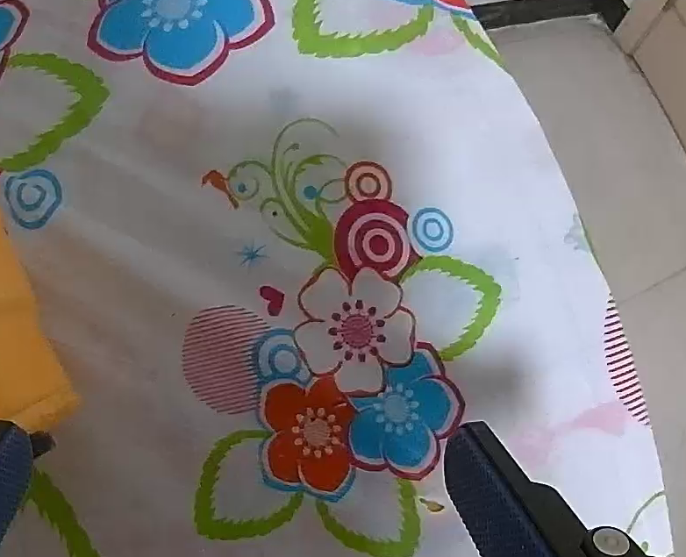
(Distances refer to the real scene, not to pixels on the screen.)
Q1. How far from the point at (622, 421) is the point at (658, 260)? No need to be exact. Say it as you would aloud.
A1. nine hundred ninety-nine millimetres

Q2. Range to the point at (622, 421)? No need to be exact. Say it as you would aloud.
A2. one hundred eighty-four millimetres

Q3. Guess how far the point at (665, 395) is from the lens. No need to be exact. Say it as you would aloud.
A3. nine hundred forty-one millimetres

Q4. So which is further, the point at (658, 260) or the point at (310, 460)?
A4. the point at (658, 260)

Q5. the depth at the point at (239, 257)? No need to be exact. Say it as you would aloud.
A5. one hundred eighty-five millimetres

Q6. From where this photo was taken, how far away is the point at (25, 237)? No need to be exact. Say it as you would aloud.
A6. one hundred seventy-nine millimetres

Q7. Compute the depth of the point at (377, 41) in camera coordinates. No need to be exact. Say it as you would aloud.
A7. two hundred eleven millimetres

